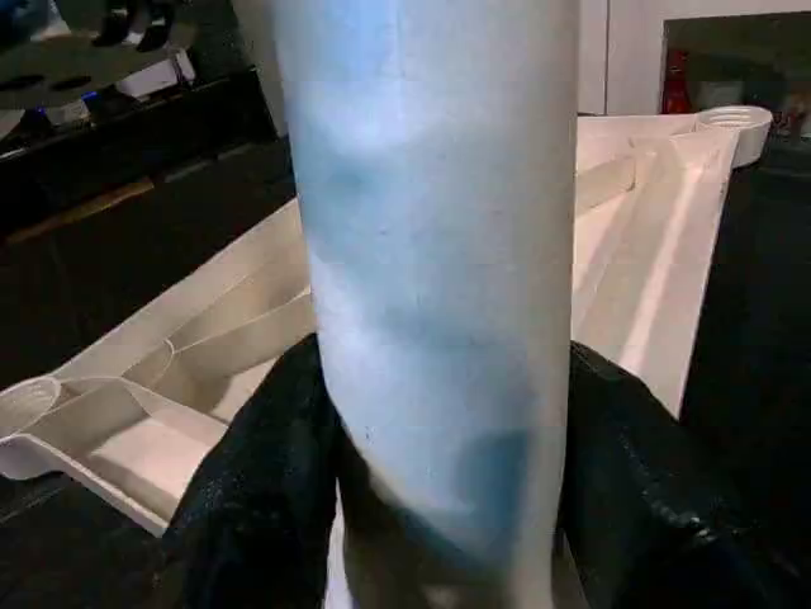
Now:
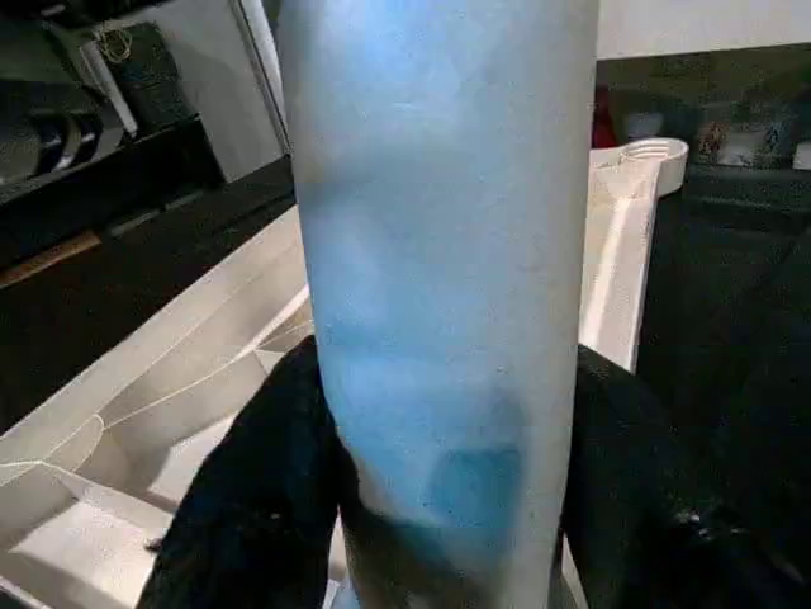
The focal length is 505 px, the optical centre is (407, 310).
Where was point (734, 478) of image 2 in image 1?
[794, 450]
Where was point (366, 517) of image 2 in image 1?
on the gripper
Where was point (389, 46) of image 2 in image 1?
moved
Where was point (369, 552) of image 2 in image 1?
on the gripper
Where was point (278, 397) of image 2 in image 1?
on the gripper
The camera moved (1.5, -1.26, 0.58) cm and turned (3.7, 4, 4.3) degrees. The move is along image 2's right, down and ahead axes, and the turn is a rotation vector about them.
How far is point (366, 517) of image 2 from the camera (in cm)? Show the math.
Match in image 1: it moves with the camera, so can't triangulate
Depth by eye ≈ 8.4 cm
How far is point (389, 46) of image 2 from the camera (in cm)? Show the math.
Match in image 1: it moved, so can't triangulate
Depth by eye ≈ 6.2 cm
